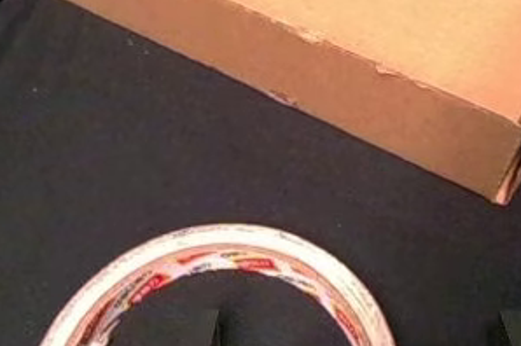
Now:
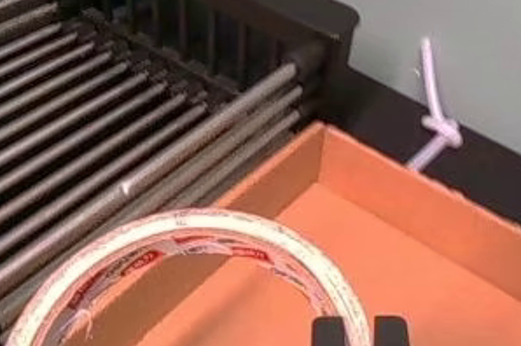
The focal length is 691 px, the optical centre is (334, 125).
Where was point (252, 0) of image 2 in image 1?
out of view
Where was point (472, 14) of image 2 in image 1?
out of view
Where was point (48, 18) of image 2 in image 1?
out of view
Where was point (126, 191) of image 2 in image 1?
out of view
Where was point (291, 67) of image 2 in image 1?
out of view
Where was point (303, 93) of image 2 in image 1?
out of view
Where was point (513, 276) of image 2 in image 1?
out of view
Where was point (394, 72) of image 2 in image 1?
out of view
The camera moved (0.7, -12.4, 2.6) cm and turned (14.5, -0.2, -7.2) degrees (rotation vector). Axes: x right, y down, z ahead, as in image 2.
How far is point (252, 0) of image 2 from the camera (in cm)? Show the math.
Same point in image 1: out of view, so can't triangulate
Depth by eye ≈ 35.3 cm
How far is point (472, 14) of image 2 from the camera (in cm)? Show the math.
Same point in image 1: out of view, so can't triangulate
Depth by eye ≈ 40.0 cm
